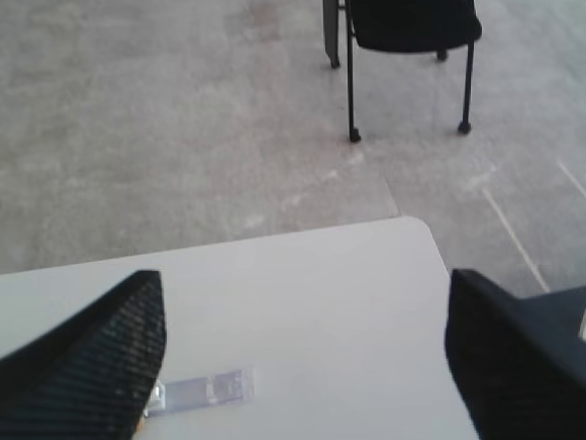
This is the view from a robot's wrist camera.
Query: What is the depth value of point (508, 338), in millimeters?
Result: 90 mm
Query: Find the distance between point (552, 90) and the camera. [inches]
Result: 84.2 in
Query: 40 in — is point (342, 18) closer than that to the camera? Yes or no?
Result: no
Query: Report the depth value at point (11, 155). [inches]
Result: 78.8 in
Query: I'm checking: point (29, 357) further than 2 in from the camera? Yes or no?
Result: yes
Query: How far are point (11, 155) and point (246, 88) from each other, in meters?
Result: 0.991 m
